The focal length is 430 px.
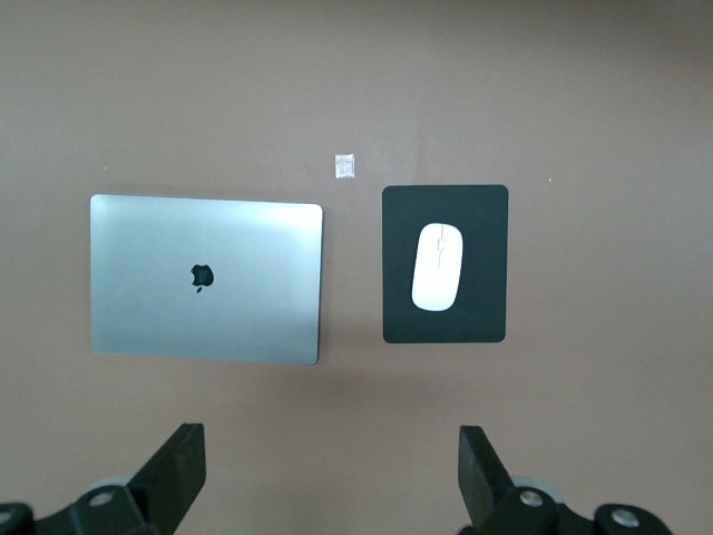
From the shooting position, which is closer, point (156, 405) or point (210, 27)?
point (210, 27)

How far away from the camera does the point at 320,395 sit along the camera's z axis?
0.58 metres

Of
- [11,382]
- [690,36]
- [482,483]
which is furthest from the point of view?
[11,382]

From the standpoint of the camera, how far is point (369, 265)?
0.57m

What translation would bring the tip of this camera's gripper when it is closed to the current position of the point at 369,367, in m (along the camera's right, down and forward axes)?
(0.023, 0.065, 0.417)

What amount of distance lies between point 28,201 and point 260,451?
0.46 m

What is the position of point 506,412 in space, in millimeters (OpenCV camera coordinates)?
(199, 191, 584)

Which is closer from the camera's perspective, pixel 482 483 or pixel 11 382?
pixel 482 483

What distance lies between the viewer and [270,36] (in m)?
0.54

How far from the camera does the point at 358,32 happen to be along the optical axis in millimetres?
541

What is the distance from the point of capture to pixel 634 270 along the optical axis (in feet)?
1.85

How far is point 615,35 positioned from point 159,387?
2.462 ft

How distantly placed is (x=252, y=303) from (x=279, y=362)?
0.284 ft

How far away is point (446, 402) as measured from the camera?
58.4cm

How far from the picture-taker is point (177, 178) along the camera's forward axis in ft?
1.84

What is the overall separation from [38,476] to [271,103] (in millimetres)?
609

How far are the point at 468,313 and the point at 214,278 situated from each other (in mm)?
337

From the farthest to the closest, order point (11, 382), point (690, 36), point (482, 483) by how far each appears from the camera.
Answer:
point (11, 382)
point (690, 36)
point (482, 483)

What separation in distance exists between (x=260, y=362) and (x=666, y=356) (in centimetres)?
54.6

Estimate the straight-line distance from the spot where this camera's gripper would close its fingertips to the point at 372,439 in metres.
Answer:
0.46

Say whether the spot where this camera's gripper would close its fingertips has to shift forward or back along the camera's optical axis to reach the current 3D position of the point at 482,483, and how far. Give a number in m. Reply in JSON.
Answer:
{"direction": "back", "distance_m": 0.048}

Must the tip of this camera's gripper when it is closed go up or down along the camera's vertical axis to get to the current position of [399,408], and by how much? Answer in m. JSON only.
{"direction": "down", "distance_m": 0.122}

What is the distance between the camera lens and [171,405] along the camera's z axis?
1.935ft

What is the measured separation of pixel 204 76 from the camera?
549mm

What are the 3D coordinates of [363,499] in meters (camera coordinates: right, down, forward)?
(0.005, 0.317, 0.599)

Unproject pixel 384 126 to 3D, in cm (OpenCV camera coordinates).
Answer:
(3.2, -18.7, 55.2)

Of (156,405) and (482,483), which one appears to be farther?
(156,405)
